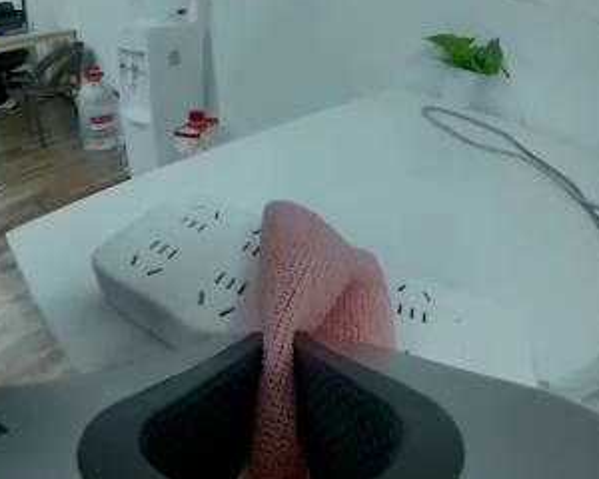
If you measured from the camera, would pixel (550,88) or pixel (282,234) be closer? Pixel (282,234).
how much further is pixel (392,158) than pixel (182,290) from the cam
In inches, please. Estimated 8.9 inches.
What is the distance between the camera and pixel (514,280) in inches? 8.6 inches.
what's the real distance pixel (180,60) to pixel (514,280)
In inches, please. Roughly 51.9 inches.
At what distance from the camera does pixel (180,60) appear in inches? Approximately 41.7 inches.
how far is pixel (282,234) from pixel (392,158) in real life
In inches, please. Roughly 11.0 inches in a straight line.
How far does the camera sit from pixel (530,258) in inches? The camera is 9.5 inches from pixel (530,258).
